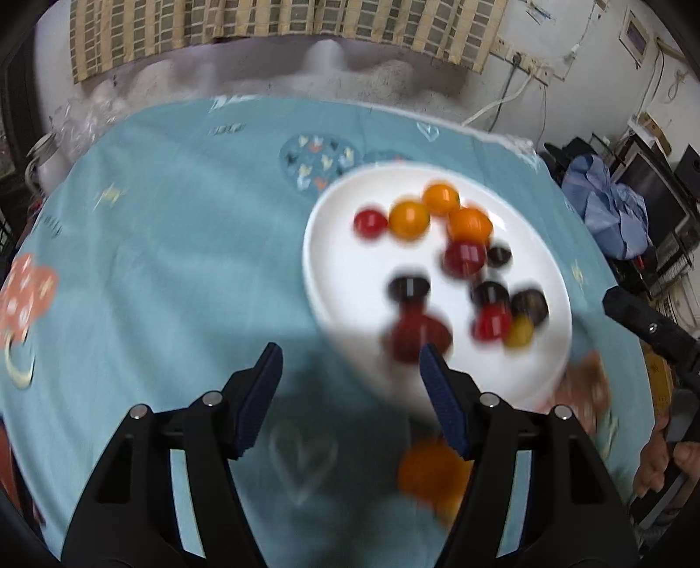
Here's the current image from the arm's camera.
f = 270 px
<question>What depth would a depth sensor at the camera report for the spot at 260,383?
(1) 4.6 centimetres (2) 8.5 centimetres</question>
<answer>(2) 8.5 centimetres</answer>
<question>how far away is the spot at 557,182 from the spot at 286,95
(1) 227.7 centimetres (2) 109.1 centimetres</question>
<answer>(2) 109.1 centimetres</answer>
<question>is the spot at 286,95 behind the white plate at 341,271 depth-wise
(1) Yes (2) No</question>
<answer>(1) Yes</answer>
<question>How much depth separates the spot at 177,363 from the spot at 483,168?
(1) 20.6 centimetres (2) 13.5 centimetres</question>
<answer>(1) 20.6 centimetres</answer>
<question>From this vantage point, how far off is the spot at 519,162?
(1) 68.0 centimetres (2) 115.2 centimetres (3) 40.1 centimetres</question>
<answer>(3) 40.1 centimetres</answer>
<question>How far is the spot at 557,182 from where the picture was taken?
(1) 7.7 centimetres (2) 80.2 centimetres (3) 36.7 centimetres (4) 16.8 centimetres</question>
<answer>(2) 80.2 centimetres</answer>
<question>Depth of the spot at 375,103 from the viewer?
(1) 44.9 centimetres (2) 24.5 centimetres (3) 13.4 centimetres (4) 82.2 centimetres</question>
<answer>(4) 82.2 centimetres</answer>
